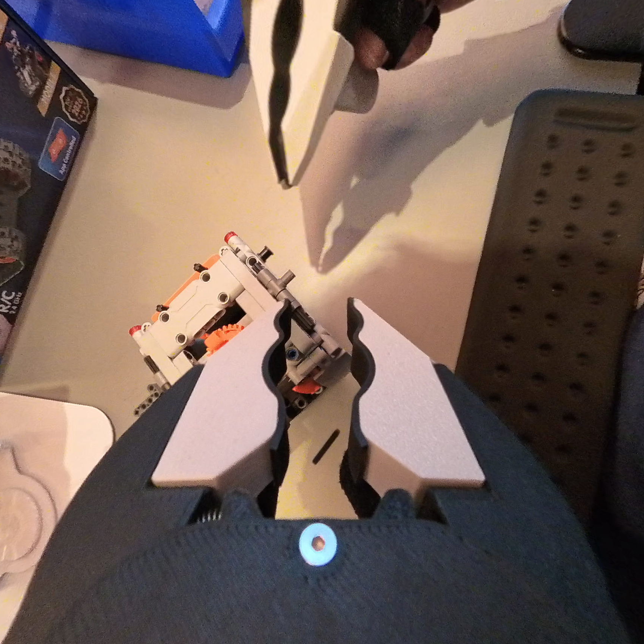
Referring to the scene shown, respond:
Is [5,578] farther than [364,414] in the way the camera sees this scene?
Yes

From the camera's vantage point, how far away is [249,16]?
0.541 ft

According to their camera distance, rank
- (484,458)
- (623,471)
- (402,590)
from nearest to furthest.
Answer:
(402,590) → (484,458) → (623,471)

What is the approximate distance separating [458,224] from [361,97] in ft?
0.412

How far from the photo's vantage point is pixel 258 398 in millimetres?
81

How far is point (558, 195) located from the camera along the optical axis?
0.730ft

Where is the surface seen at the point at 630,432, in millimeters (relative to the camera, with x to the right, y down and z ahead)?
(176, 64, 171)

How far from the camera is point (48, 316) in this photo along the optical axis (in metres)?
0.303

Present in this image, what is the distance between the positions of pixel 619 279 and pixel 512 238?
0.239 feet

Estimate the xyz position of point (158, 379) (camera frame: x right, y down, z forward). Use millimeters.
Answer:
(-94, 34, 172)

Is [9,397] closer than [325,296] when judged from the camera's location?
No

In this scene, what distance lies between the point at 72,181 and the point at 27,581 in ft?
1.270

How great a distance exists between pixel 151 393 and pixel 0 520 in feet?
0.616

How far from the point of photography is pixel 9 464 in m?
0.279

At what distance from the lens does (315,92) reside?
5.78 inches

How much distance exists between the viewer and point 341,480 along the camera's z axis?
23.8 centimetres

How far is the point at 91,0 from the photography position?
0.869 feet

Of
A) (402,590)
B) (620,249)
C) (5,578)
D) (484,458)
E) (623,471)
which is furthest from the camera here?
(5,578)

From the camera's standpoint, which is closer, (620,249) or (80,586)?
(80,586)

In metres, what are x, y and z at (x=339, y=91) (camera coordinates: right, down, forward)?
(0.008, -0.111, 0.151)

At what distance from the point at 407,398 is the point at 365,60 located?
0.170 m

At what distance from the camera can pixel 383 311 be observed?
251mm

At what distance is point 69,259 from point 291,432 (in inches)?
11.18
